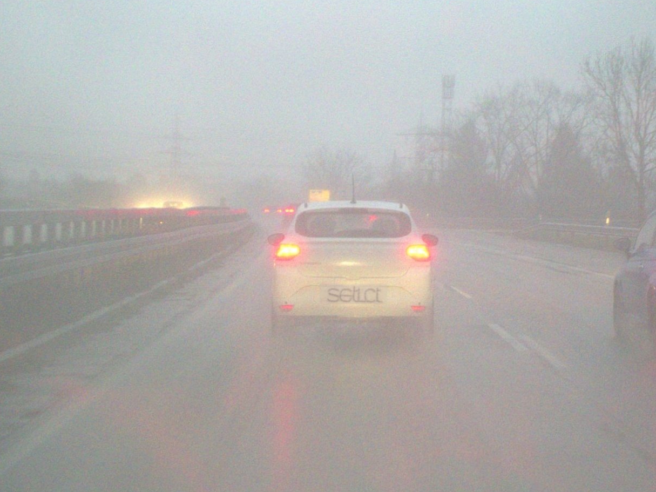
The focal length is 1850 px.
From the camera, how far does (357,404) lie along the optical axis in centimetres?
1815

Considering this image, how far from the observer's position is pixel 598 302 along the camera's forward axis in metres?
17.3

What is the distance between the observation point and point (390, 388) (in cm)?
1816

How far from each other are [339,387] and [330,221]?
163 centimetres

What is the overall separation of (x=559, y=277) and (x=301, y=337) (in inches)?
102

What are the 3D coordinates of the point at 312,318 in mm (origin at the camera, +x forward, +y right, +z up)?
(18176, -154, -704)

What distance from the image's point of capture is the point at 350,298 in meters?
18.2

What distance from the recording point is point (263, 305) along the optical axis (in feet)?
59.8

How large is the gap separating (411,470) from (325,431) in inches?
36.9

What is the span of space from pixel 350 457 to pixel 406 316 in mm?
1483

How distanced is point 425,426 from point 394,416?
0.32 m

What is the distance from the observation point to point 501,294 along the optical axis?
18069mm

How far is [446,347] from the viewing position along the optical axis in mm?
17928

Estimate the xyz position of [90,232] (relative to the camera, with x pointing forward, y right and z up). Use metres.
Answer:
(28.62, -3.65, 0.21)

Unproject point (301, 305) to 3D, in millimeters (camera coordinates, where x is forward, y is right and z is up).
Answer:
(18188, -264, -584)

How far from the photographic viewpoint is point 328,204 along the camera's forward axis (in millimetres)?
18341

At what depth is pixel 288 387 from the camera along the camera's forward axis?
59.4ft

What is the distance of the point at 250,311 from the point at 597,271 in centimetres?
341
